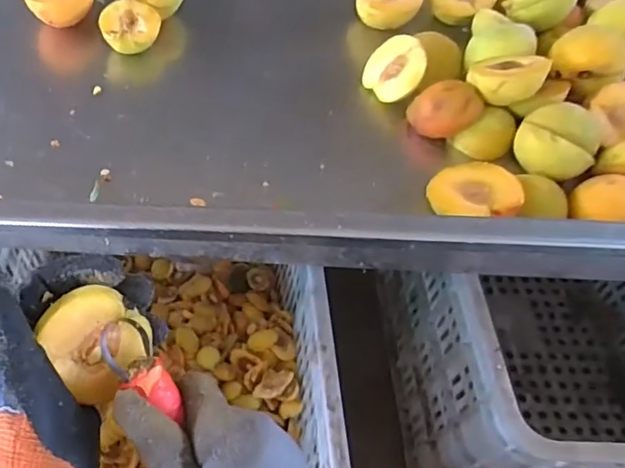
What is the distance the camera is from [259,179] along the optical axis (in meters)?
0.475

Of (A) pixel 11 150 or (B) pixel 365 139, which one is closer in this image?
(A) pixel 11 150

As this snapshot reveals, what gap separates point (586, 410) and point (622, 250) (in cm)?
47.6

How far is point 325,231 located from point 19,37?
417 millimetres

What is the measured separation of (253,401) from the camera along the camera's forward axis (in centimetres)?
60.2

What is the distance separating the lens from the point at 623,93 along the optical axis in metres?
0.527

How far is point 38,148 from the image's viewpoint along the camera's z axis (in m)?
0.455

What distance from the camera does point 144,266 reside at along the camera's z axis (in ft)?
2.483

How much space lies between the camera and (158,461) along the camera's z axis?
0.788 ft

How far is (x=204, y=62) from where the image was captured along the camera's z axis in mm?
554

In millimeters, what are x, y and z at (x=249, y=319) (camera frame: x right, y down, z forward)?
(-84, 111, 693)

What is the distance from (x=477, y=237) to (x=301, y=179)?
0.149 m

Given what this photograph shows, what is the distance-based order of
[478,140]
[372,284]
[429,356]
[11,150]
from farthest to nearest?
[372,284] > [429,356] > [478,140] > [11,150]

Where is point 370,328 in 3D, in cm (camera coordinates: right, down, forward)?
(7.7, 14.0, 83.2)

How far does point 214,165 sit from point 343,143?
0.396ft

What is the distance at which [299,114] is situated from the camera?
0.532 metres

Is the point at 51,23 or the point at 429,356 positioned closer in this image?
the point at 51,23

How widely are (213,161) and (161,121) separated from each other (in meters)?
0.072

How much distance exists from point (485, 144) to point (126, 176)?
0.315 metres

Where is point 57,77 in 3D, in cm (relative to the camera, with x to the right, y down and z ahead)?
(-25.5, -15.8, 50.8)

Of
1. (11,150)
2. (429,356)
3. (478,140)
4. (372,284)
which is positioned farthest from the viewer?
(372,284)

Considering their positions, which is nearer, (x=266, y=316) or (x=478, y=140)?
(x=478, y=140)

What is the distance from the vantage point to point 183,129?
0.501 m
